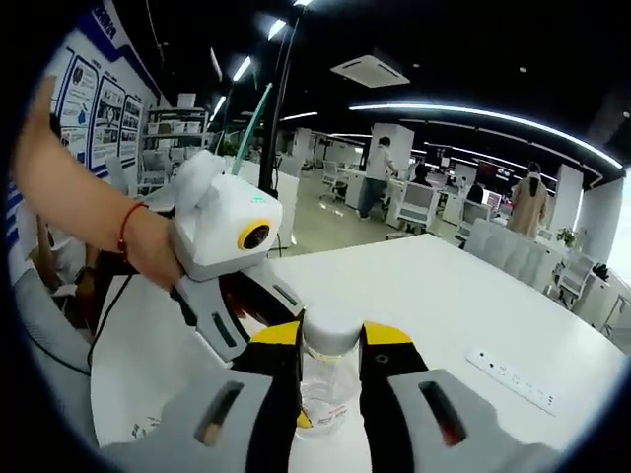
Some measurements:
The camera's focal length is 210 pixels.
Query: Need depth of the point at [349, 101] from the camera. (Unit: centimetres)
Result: 454.1 cm
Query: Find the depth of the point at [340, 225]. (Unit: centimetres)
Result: 326.5 cm
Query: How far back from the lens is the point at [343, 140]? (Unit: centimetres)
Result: 517.3 cm
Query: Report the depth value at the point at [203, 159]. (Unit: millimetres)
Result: 103 mm
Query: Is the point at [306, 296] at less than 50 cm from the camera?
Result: yes
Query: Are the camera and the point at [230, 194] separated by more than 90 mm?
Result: yes
